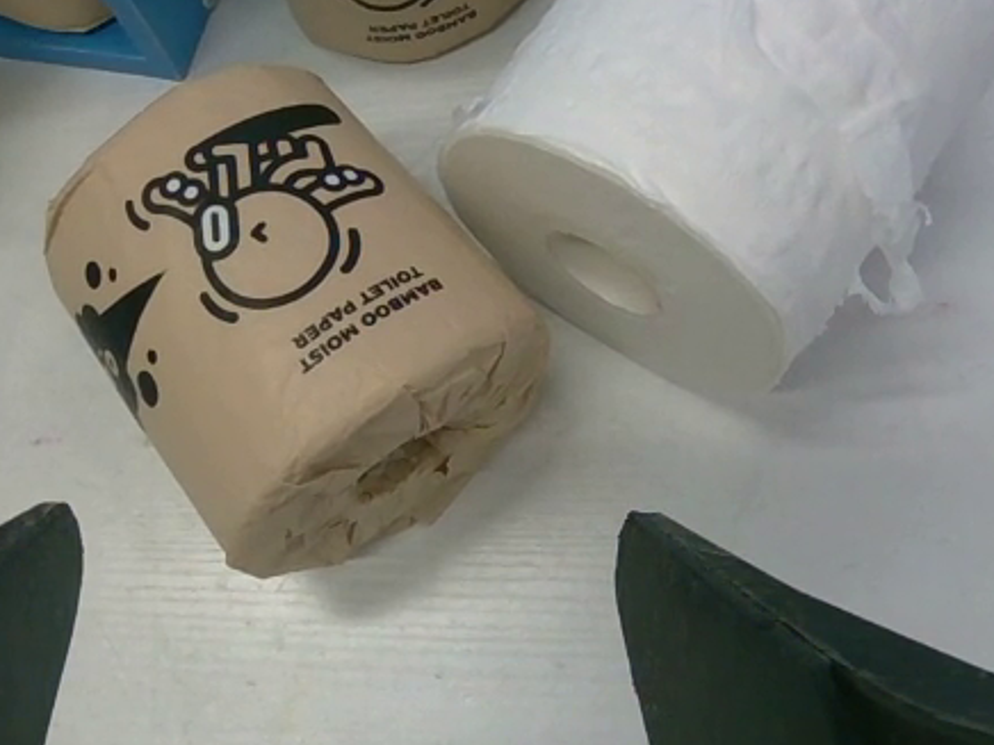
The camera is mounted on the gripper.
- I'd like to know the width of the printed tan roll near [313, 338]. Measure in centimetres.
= 9.8
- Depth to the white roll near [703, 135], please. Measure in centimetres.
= 22.0
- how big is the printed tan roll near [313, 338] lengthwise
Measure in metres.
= 0.149
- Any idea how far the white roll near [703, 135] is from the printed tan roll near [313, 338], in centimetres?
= 10.0
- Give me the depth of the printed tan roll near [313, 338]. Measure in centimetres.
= 23.6
